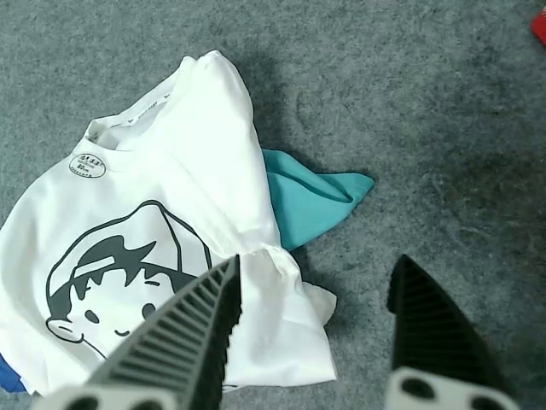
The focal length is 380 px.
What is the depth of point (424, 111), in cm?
28.1
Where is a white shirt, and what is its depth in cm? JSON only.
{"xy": [158, 196], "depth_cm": 28.8}
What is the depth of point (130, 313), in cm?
24.9
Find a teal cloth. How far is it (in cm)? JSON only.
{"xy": [311, 202], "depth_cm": 27.8}
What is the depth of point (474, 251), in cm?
25.8
